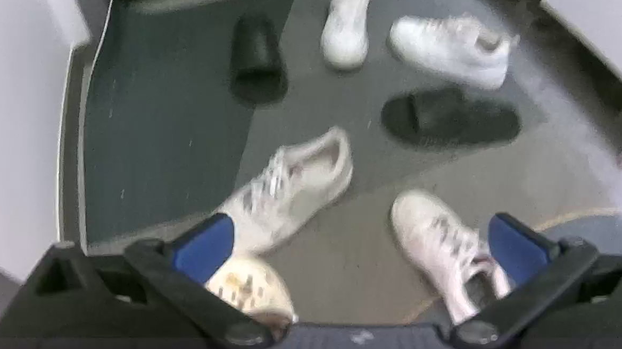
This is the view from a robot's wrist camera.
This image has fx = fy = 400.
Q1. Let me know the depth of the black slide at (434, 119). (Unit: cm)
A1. 73.4 cm

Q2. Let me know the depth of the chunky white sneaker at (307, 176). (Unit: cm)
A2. 59.0 cm

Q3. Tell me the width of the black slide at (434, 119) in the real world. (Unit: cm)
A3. 11.4 cm

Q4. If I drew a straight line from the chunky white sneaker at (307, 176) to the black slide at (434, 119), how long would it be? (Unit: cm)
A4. 27.7 cm

